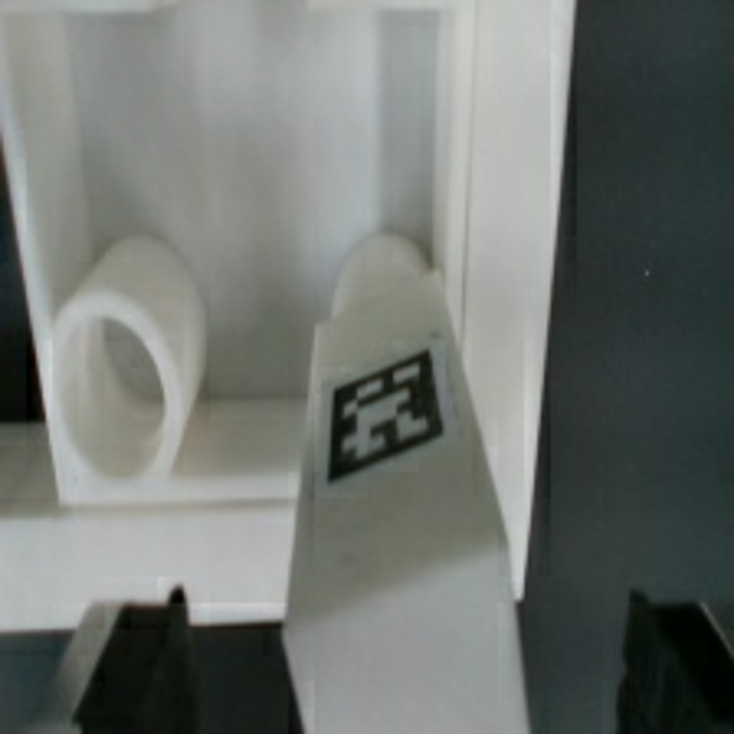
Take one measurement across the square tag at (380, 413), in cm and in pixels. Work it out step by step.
True size ≈ 2.0 cm
Endpoints: (331, 435), (437, 390)
Apparent size = √((437 − 331)² + (435 − 390)²) = 115 px
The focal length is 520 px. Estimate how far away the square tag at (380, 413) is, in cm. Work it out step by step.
Depth = focal length × true size / apparent size = 520 × 2.0 / 115 = 9.0 cm
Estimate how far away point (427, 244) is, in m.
0.148
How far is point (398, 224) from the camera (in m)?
0.146
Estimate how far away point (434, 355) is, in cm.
10.1
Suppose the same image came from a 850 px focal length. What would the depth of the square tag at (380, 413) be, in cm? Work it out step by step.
Depth = focal length × true size / apparent size = 850 × 2.0 / 115 = 14.8 cm
